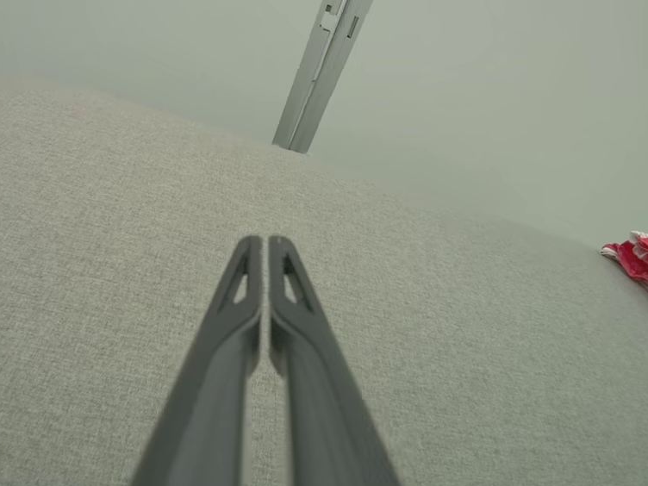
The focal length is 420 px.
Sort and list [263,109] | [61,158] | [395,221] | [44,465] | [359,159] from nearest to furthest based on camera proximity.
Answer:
1. [44,465]
2. [61,158]
3. [395,221]
4. [263,109]
5. [359,159]

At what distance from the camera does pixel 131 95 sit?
72.0 centimetres

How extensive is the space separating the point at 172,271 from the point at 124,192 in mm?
88

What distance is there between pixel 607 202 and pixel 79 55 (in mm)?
1126

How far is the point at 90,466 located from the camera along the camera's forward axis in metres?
0.164

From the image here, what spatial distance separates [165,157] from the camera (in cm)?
35.7

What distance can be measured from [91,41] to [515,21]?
72.9 centimetres

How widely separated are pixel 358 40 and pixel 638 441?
0.656 m

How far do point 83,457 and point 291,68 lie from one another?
70.6 cm

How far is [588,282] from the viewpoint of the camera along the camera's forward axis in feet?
1.659

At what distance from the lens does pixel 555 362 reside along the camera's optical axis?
0.347m

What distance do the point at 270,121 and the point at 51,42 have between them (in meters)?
0.413

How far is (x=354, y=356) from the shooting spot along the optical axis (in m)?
0.266

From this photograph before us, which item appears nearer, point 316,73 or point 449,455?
point 449,455

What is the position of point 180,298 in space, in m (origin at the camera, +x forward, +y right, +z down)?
(0.241, -0.085, 0.033)

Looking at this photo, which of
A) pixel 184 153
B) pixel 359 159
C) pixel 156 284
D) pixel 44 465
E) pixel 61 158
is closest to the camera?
pixel 44 465

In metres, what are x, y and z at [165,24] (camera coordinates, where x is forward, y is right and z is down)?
(0.661, -0.266, -0.373)

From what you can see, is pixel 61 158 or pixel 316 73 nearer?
pixel 61 158

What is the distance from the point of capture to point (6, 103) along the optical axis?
13.18 inches

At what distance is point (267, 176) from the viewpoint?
403mm

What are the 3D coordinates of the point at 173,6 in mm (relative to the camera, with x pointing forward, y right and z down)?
(647, -246, -394)

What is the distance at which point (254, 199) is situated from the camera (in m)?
0.357
